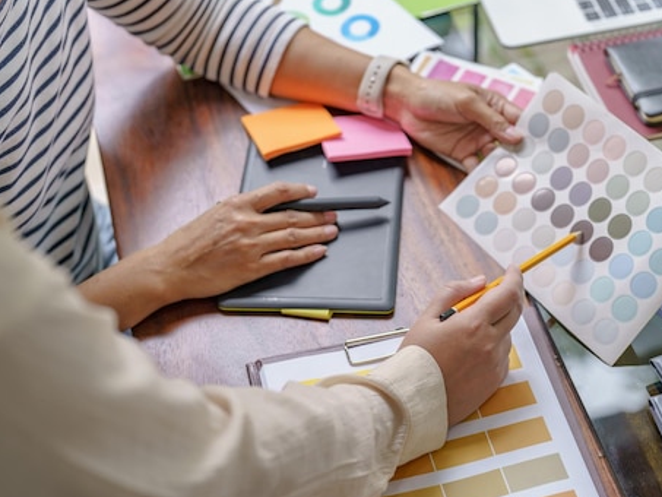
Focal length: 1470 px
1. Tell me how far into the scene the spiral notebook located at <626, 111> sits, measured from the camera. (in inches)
56.1 inches
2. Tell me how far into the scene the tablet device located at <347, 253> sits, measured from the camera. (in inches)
51.5 inches
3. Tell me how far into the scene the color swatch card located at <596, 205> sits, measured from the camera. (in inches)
50.9 inches
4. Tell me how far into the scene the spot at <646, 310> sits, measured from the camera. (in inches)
49.0 inches
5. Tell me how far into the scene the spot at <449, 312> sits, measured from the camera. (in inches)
47.9 inches
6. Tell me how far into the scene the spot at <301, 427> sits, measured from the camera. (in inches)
42.1 inches
